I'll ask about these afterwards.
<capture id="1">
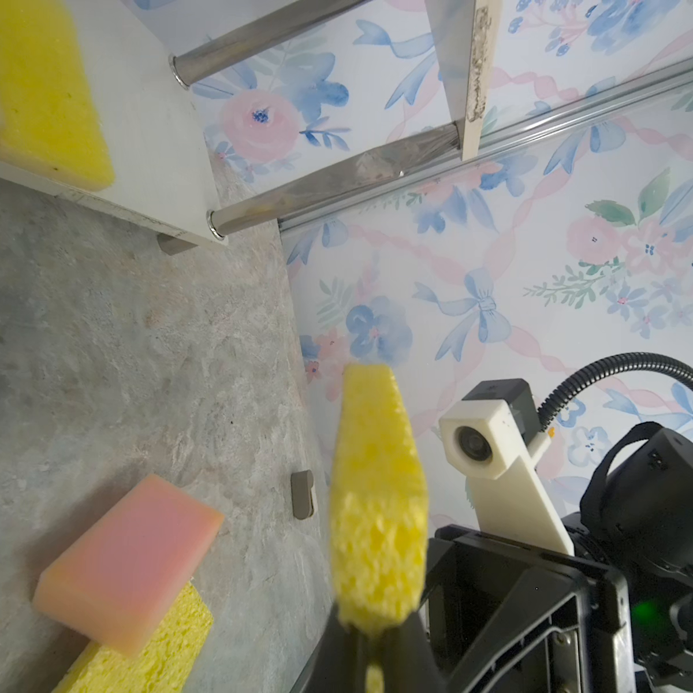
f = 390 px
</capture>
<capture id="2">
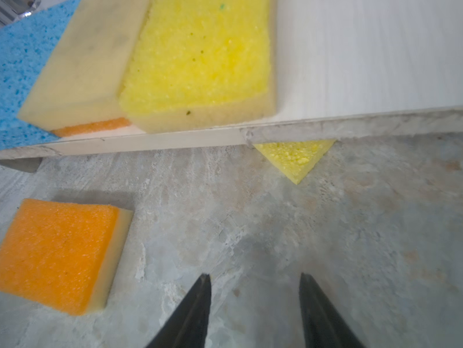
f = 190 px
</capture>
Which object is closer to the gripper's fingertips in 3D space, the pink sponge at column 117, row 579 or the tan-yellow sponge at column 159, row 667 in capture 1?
The pink sponge.

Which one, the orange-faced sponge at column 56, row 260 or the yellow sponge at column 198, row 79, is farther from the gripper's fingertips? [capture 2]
The orange-faced sponge.

